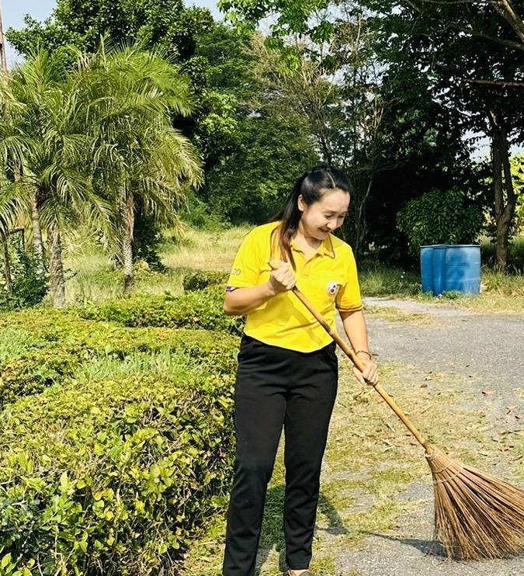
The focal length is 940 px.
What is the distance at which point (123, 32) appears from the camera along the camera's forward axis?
2808 centimetres

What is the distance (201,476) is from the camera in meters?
4.96

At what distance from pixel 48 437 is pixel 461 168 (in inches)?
731

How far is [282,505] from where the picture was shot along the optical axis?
520 centimetres

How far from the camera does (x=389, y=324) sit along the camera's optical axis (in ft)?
43.5

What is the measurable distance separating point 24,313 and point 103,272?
470 inches

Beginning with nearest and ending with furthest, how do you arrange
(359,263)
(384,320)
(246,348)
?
(246,348)
(384,320)
(359,263)

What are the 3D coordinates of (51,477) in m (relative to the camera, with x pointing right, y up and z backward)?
(-0.80, -0.73, -3.68)

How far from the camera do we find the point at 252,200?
4917cm

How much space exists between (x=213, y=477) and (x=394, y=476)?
1.33 m

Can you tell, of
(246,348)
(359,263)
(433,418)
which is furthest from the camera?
(359,263)

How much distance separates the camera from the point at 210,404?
16.8ft

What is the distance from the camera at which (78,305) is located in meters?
10.9

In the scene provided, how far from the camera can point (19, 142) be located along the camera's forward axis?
11.5 metres

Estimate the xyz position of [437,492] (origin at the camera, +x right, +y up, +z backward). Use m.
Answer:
(0.82, -0.95, -4.37)

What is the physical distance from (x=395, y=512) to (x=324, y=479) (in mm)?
850

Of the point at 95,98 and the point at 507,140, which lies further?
the point at 507,140

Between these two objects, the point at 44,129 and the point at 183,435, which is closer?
the point at 183,435

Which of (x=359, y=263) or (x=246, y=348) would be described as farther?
(x=359, y=263)

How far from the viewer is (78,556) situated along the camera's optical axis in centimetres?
360

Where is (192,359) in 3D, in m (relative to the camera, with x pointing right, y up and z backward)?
(-0.45, -0.46, -6.20)

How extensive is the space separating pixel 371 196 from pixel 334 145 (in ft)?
5.09

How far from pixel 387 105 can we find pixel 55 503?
19.6 metres
